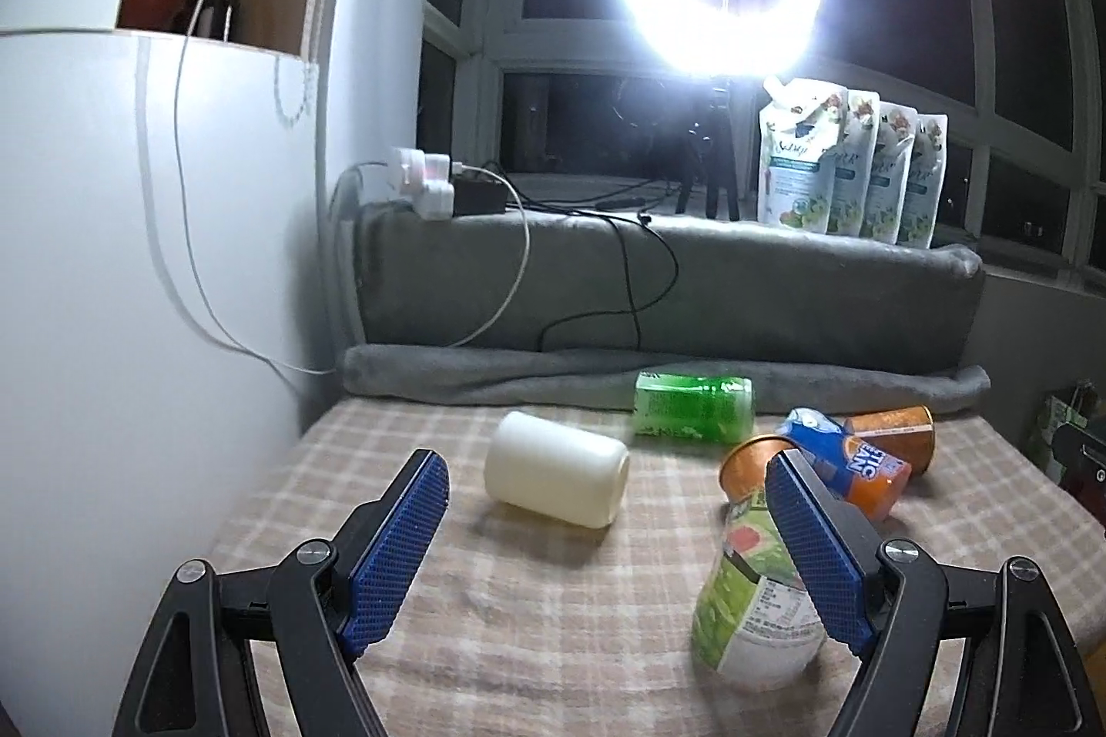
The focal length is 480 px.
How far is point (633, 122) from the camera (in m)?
1.183
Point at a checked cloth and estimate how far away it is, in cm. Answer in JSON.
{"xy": [540, 648], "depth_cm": 22.8}
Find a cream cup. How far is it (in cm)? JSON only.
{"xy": [555, 480], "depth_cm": 31.3}
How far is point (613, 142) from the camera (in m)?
1.206
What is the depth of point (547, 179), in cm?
121.1
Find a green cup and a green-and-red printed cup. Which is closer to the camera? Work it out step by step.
Green cup: at (694, 407), depth ≈ 43.3 cm
Green-and-red printed cup: at (744, 609), depth ≈ 19.0 cm
Comparison: 19.0 < 43.3
Closer to the camera: green-and-red printed cup
